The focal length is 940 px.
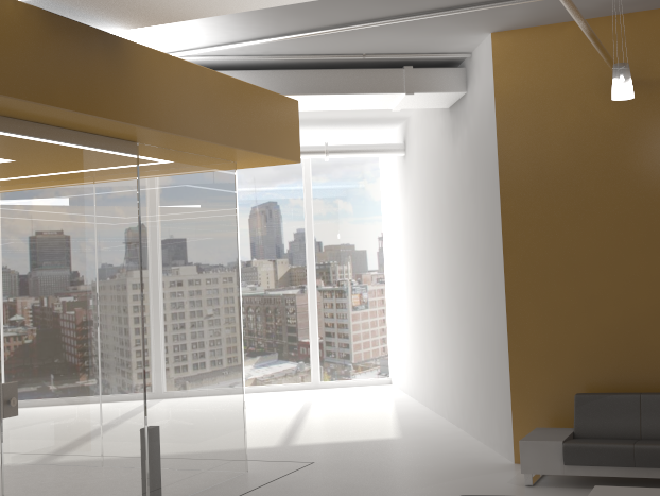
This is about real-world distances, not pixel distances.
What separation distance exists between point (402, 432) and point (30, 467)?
5826mm

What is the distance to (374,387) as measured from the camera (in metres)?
17.4

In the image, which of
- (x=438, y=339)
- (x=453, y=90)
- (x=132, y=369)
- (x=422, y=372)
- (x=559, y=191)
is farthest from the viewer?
(x=422, y=372)

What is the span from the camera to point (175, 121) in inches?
325

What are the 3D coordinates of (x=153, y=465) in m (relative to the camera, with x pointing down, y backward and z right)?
(1.94, -8.53, -1.57)

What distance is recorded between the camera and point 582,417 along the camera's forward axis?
894cm

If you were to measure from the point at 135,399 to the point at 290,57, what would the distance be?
14.0ft

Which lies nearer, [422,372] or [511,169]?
[511,169]

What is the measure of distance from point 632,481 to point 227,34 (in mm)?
5835

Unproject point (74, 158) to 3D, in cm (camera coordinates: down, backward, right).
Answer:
(-73, -780, -208)

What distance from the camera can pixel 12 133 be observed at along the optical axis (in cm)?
716

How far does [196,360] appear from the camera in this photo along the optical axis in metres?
9.25

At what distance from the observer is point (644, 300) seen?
30.0ft

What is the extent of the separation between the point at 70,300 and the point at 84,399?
0.82 m

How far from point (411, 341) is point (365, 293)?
98.8 inches

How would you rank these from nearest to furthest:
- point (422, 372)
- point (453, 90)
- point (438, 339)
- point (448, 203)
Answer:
point (453, 90) → point (448, 203) → point (438, 339) → point (422, 372)

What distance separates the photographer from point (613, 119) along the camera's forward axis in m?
9.29

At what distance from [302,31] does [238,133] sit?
128 centimetres

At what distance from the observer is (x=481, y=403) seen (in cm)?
1094

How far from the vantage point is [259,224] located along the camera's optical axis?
57.7 feet

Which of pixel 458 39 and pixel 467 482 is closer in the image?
pixel 467 482

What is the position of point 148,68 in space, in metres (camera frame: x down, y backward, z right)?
(-1.50, -7.91, -1.52)

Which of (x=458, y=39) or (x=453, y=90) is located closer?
(x=458, y=39)
